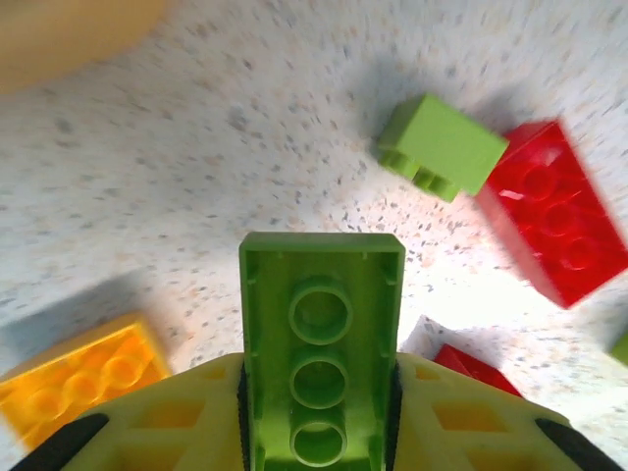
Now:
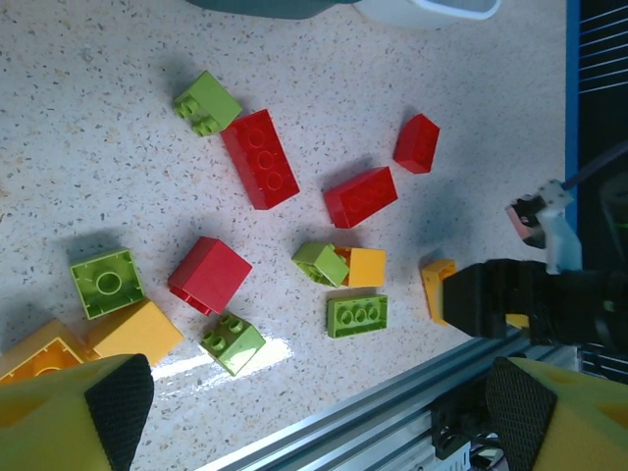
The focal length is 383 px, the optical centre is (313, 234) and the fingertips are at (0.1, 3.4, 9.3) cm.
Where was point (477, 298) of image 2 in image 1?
out of view
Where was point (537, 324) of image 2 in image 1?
out of view
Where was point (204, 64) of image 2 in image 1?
[419, 57]
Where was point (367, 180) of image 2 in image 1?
out of view
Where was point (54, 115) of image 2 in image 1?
[218, 223]
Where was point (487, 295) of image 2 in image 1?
out of view
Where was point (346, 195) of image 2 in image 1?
out of view
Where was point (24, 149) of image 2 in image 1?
[195, 278]
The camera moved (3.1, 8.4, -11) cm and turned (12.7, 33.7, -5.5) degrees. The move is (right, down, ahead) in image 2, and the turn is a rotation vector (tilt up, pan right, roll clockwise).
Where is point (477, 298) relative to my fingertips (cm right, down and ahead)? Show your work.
Same point in image 1: out of view, so can't triangulate
Estimated depth ≈ 30.7 cm
Right of the camera = (x - centre x) · depth / focal length = (477 - 313) · 30.7 / 383 = 13.1 cm
Down from the camera = (y - centre y) · depth / focal length = (298 - 234) · 30.7 / 383 = 5.1 cm
From the fingertips = (right, down, depth) - fingertips = (13.1, 5.1, 30.7) - (0.1, 3.4, 9.3) = (13.0, 1.7, 21.4) cm
If I closed now, would that point be between the fingertips? no
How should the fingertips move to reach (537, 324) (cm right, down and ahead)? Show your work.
Same point in image 1: out of view, so can't triangulate
Estimated depth ≈ 28.3 cm
Right of the camera ≈ 16.7 cm
Down from the camera ≈ 6.7 cm
From the fingertips = (right, down, depth) - fingertips = (16.7, 6.7, 28.3) - (0.1, 3.4, 9.3) = (16.6, 3.3, 19.0) cm
If I closed now, would that point be between the fingertips? no
